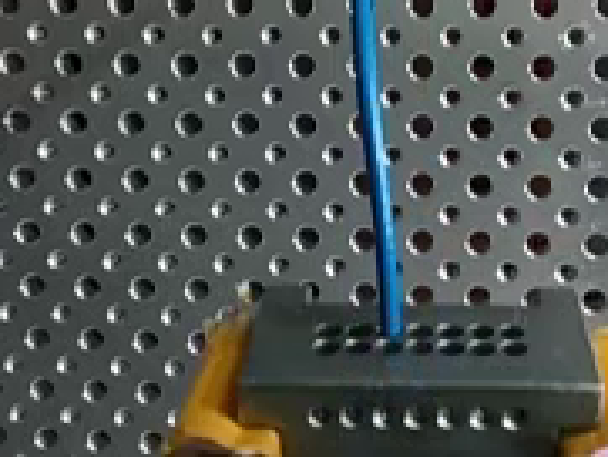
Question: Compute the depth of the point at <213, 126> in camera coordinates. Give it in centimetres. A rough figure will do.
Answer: 35 cm

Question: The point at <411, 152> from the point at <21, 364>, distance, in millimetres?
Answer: 166 mm

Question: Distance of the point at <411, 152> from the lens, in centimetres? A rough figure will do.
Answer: 34 cm

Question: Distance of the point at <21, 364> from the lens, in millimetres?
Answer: 388 mm

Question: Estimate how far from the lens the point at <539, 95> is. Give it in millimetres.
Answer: 326 mm

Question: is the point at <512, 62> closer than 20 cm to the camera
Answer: no

